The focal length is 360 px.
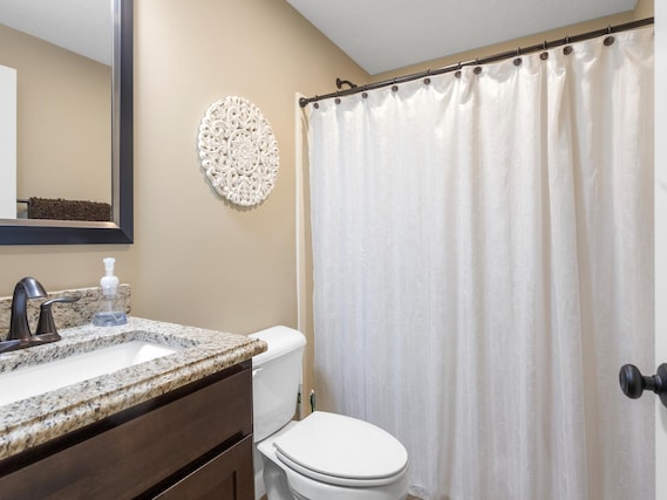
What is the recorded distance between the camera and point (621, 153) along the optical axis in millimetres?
1285

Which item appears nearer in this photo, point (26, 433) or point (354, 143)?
point (26, 433)

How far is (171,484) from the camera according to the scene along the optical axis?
690 millimetres

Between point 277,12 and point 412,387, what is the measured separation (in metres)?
1.95

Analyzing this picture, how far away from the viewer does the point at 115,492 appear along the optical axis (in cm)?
60

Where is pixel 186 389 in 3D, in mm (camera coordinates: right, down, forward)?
(-290, 277, 723)

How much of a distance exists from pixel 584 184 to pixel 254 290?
4.70 ft

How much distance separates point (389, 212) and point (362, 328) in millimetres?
605

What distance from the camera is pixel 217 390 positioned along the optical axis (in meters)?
0.78

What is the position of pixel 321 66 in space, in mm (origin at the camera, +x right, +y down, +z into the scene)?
(-67, -1078, 2117)

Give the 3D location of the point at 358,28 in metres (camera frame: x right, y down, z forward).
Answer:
(0.14, -1.24, 2.02)

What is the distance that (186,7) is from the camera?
1359mm

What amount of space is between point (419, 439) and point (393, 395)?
0.75 feet

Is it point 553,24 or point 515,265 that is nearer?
point 515,265

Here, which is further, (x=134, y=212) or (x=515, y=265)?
(x=515, y=265)

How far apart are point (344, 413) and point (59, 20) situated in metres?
1.96

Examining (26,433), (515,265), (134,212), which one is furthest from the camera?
(515,265)

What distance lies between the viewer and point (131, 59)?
1.17m

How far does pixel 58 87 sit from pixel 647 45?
1.89 meters

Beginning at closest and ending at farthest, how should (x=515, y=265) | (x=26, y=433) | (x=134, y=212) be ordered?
(x=26, y=433), (x=134, y=212), (x=515, y=265)

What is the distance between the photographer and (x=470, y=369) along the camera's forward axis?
156 cm

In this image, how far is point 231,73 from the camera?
1.54 metres

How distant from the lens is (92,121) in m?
1.10
